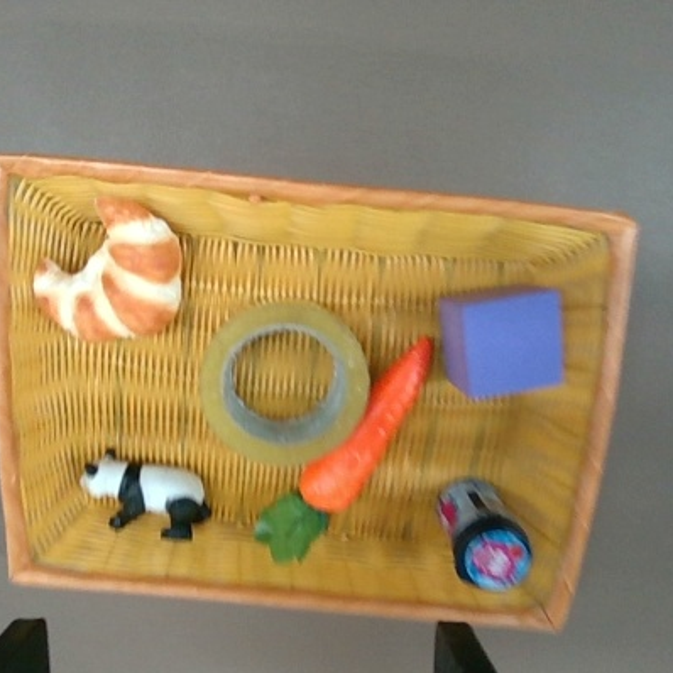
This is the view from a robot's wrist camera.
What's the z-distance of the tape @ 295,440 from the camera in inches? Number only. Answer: 17.8
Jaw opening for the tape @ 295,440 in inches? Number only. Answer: 4.4
